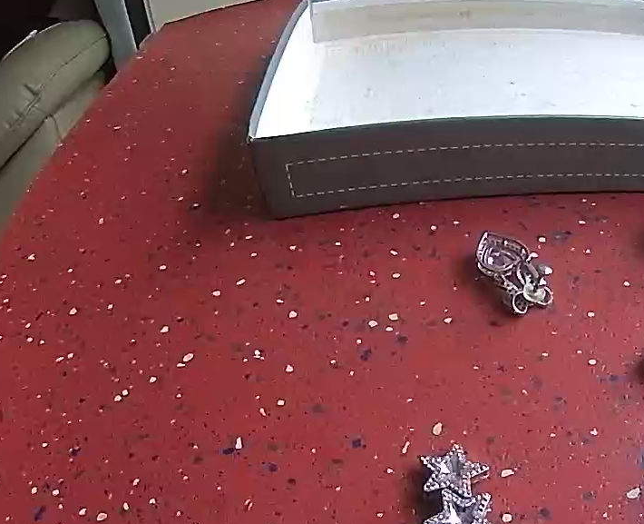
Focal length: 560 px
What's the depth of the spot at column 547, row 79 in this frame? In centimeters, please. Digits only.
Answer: 27.9
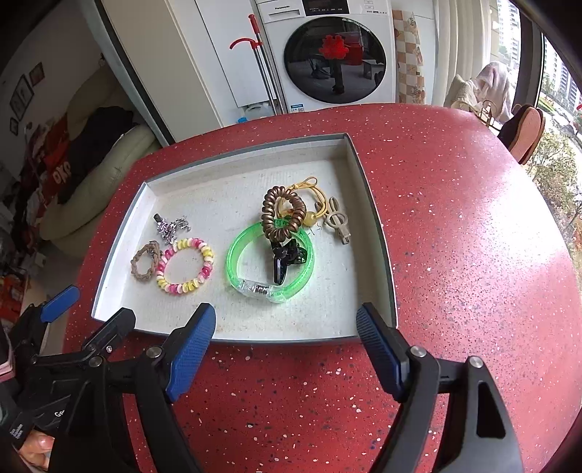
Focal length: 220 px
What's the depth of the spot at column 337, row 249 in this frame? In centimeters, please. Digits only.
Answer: 18.7
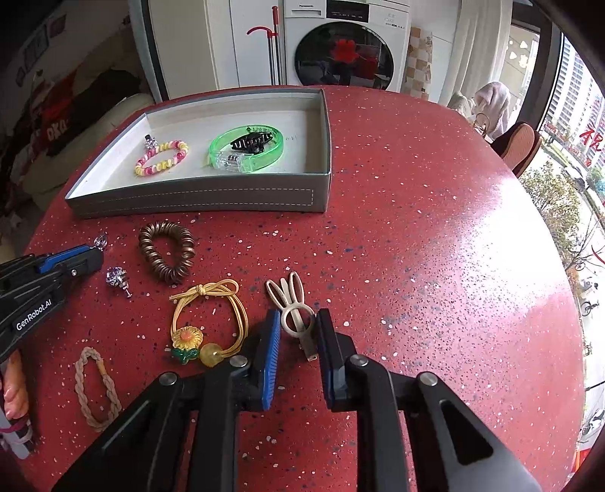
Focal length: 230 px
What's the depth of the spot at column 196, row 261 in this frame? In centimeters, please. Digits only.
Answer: 15.4
